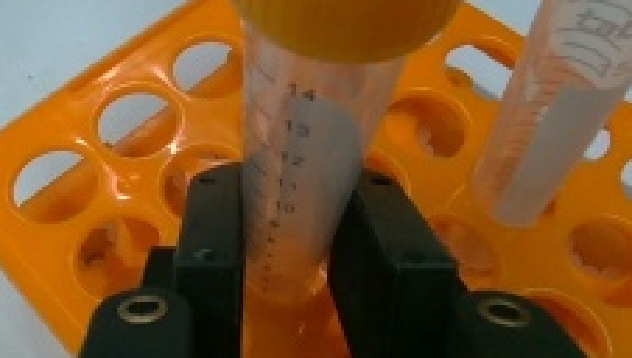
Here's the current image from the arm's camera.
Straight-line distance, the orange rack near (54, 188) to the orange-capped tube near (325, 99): 0.086 meters.
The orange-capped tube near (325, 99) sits 0.058 meters from the camera.
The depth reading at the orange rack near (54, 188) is 0.122 meters.
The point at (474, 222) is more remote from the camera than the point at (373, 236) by 0.048 meters.
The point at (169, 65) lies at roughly 0.137 meters from the camera.
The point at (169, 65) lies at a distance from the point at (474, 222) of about 0.074 meters.
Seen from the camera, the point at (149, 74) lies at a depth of 0.135 meters.
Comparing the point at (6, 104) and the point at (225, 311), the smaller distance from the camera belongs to the point at (225, 311).
